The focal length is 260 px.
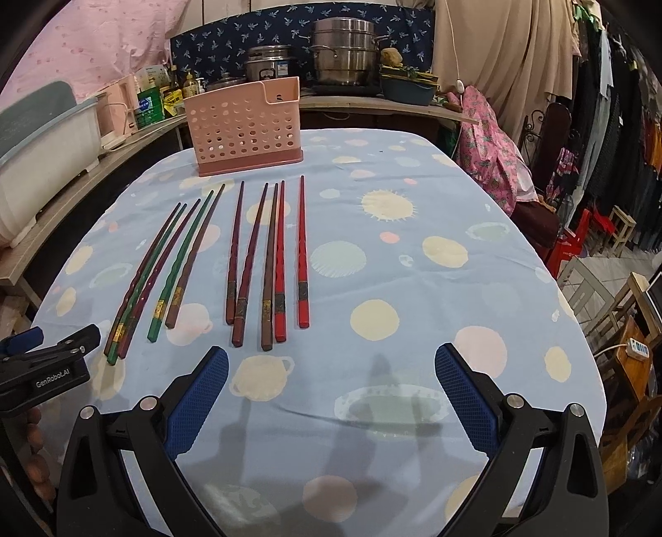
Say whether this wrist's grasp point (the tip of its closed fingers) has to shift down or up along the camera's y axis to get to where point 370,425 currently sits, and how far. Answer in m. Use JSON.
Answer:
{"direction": "down", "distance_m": 0.050}

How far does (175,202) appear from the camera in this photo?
31.8 centimetres

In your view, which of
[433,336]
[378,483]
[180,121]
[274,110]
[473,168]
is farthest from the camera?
[473,168]

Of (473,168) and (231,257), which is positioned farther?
(473,168)

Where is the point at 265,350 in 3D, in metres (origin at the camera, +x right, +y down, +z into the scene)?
(-0.046, 0.050, 0.167)

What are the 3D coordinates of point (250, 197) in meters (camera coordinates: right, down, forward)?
(-0.106, -0.103, 0.307)

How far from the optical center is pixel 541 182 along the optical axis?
38.33 inches

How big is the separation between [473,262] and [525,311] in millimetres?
70

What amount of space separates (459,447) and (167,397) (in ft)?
0.506

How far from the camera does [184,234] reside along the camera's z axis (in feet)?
0.863

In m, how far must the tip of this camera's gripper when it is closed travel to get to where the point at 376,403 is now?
0.048

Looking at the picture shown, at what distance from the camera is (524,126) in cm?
92.5

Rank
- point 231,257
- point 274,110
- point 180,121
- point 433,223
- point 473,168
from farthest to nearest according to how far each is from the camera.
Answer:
point 473,168 → point 180,121 → point 274,110 → point 433,223 → point 231,257

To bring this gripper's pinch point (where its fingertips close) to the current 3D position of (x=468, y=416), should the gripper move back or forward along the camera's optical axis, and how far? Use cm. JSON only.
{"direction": "back", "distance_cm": 5.4}

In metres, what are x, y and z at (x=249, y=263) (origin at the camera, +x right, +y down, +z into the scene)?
(-0.074, -0.013, 0.221)

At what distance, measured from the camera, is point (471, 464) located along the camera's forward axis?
0.106m

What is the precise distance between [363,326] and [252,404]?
0.306ft

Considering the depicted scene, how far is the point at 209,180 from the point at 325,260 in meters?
0.271

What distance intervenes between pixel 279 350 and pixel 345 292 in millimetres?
68

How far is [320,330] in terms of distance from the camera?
0.582 ft

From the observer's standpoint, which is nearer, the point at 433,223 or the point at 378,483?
the point at 378,483

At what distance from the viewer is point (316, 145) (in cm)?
44.7

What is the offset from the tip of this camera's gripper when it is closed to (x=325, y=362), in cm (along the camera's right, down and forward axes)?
(-0.6, 1.9, 3.2)

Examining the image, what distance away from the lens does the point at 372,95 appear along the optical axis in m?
0.855

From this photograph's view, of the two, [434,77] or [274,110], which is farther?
[434,77]

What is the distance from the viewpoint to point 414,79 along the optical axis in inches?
26.76

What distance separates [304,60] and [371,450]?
1511mm
